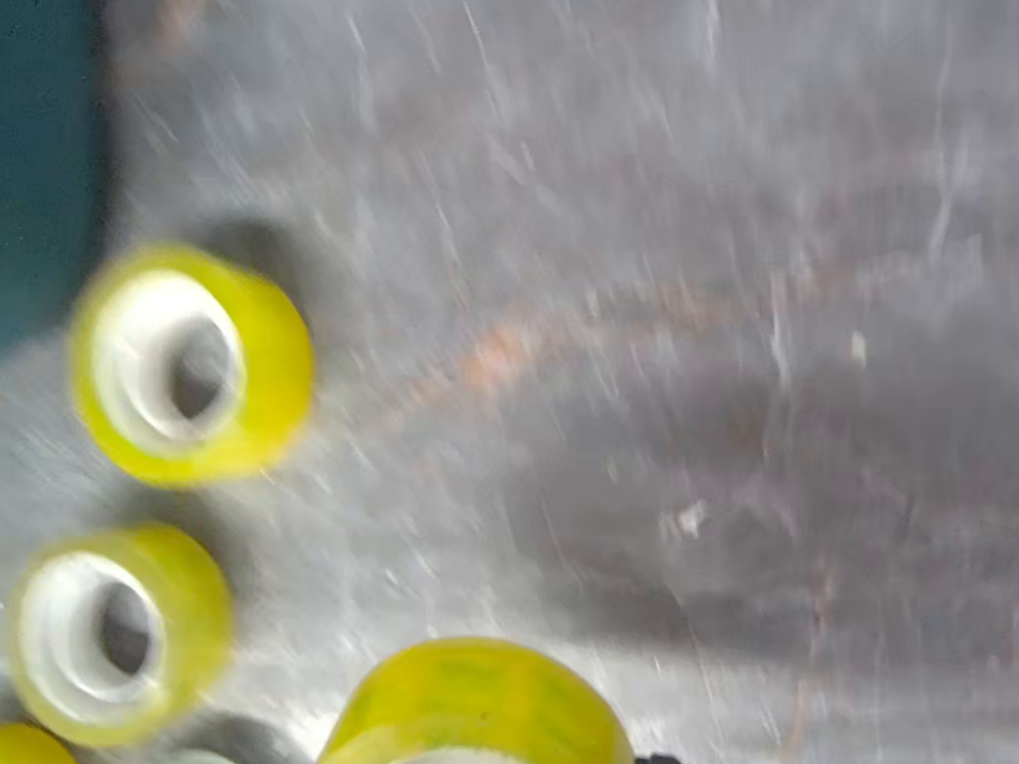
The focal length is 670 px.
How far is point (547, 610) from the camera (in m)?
0.152
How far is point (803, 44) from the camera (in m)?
0.140
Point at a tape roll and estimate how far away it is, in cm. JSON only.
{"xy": [192, 358], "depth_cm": 16.5}
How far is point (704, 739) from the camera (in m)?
0.146
